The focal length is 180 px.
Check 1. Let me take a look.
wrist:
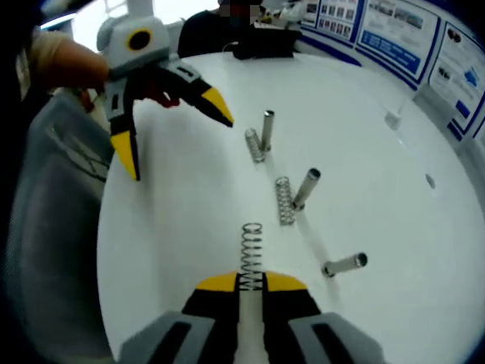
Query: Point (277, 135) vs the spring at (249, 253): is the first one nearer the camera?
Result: No.
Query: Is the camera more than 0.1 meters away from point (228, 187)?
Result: Yes.
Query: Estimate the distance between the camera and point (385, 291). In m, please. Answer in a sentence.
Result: Seen from the camera, point (385, 291) lies at a depth of 0.119 meters.
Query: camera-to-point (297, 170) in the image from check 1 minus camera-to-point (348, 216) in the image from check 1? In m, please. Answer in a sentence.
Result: The depth of point (297, 170) in the image from check 1 minus the depth of point (348, 216) in the image from check 1 comes out to 0.037 meters.
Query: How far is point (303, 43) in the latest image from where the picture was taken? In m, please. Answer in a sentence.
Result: Looking through the camera, point (303, 43) in the latest image is about 2.787 meters away.
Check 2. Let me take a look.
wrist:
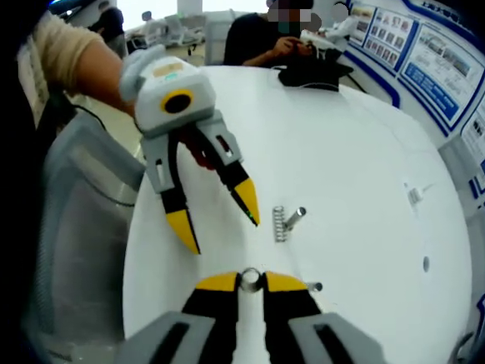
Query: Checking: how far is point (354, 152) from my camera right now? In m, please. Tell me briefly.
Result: Point (354, 152) is at a depth of 0.342 meters.
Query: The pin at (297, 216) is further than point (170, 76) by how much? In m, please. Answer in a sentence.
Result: The additional distance from the camera to the pin at (297, 216), beyond point (170, 76), is 0.089 meters.
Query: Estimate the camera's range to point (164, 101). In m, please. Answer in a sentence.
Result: In this image, the depth of point (164, 101) is roughly 0.119 meters.
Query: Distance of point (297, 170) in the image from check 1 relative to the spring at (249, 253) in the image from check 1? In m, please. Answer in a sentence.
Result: The spring at (249, 253) in the image from check 1 and point (297, 170) in the image from check 1 are 0.119 meters apart.
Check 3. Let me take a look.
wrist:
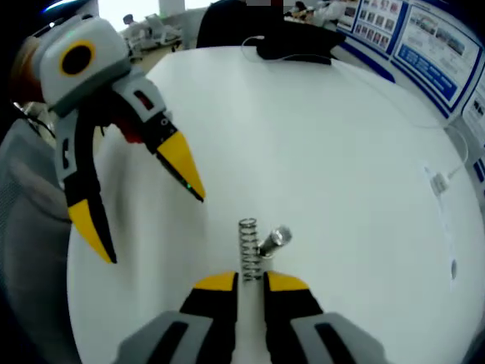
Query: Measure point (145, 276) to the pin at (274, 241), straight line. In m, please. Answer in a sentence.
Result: The distance from point (145, 276) to the pin at (274, 241) is 0.121 meters.
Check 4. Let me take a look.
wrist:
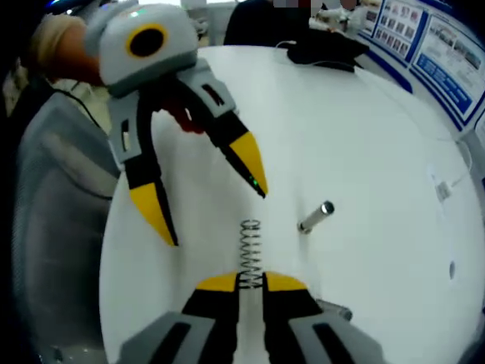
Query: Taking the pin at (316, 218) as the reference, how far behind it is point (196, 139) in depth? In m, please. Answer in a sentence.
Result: Point (196, 139) is farther from the camera than the pin at (316, 218) by 0.096 meters.
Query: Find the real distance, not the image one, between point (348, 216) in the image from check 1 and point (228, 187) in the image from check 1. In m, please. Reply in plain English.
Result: Straight-line distance, point (348, 216) in the image from check 1 to point (228, 187) in the image from check 1: 0.147 meters.
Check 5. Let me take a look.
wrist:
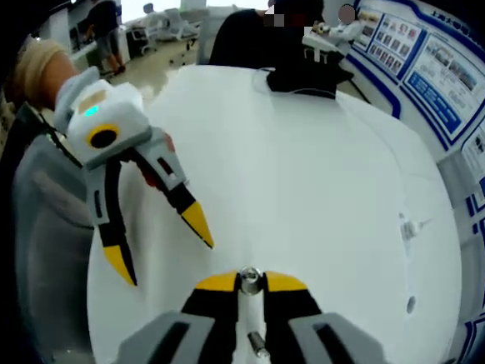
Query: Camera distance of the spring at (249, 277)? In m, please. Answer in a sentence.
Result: From where the picture was taken, the spring at (249, 277) is about 0.110 meters away.
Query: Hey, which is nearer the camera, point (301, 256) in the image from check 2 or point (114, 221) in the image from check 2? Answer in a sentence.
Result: Measured from the camera, the closer of point (301, 256) in the image from check 2 and point (114, 221) in the image from check 2 is point (301, 256) in the image from check 2.
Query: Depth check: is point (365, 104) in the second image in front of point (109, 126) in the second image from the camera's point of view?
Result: Yes.
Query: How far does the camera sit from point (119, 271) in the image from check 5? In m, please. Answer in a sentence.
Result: Looking through the camera, point (119, 271) in the image from check 5 is about 0.123 meters away.
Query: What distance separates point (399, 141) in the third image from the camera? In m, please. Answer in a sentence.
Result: From where the picture was taken, point (399, 141) in the third image is about 0.233 meters away.
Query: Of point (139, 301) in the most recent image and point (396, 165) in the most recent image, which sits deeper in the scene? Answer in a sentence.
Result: Of point (139, 301) in the most recent image and point (396, 165) in the most recent image, the camera is farther from point (396, 165) in the most recent image.
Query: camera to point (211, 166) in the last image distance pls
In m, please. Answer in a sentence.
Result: The scene depth at point (211, 166) in the last image is 0.278 meters.
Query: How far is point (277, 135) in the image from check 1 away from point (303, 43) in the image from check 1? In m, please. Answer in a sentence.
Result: The actual distance between point (277, 135) in the image from check 1 and point (303, 43) in the image from check 1 is close to 4.119 meters.
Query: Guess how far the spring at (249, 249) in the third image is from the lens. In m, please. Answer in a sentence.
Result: Looking through the camera, the spring at (249, 249) in the third image is about 0.138 meters away.
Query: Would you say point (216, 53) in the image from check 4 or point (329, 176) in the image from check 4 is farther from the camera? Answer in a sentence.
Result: Of the pair point (216, 53) in the image from check 4 and point (329, 176) in the image from check 4, the one farther out is point (216, 53) in the image from check 4.
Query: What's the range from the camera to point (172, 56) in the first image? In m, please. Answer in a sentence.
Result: From where the picture was taken, point (172, 56) in the first image is about 0.166 meters away.
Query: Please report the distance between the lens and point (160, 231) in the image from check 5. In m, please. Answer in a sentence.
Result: Point (160, 231) in the image from check 5 sits 0.214 meters from the camera.
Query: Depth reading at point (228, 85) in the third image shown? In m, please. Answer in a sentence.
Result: Measured from the camera, point (228, 85) in the third image shown is 0.279 meters away.
